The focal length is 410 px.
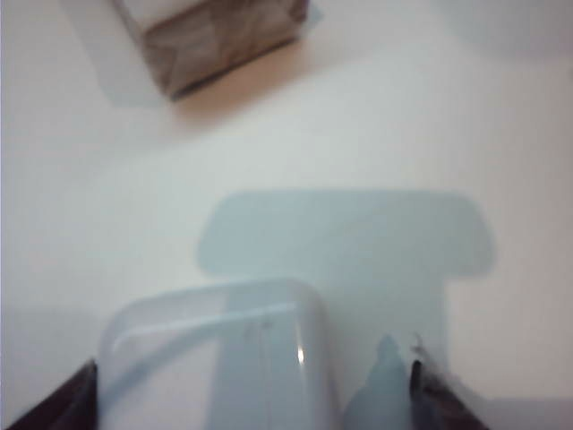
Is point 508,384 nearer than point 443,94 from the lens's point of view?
Yes

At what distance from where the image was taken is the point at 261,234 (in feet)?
0.38

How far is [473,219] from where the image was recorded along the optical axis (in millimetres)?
116

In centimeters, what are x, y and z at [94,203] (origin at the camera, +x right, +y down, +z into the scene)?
(-5.9, -0.4, 12.0)

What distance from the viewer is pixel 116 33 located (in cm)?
13.7

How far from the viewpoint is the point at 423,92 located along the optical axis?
5.03 inches

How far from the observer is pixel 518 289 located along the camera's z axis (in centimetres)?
11.0

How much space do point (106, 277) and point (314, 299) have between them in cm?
5.9

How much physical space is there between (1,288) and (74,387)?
5.0 centimetres

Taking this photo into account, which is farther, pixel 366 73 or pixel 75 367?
pixel 366 73

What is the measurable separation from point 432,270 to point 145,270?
8.0 cm

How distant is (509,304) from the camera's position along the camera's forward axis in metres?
0.11

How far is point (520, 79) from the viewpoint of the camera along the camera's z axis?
0.13m

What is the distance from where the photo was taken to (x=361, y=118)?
0.413 feet

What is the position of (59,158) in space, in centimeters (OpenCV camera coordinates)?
(-7.2, -1.8, 12.5)

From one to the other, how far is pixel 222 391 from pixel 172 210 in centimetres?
5.4
